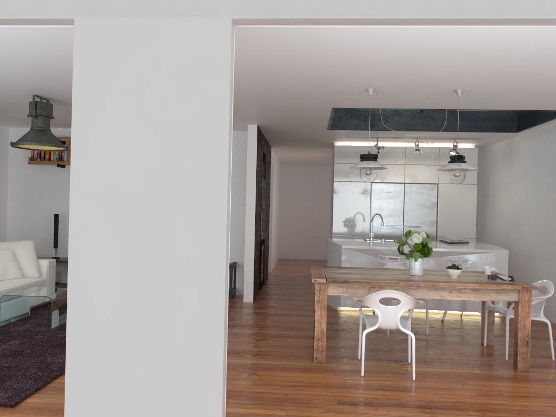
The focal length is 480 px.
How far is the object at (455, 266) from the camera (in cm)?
449.2
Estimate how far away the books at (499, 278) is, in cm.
446.0
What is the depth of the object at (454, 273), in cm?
449.2
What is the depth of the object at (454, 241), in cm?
690.0
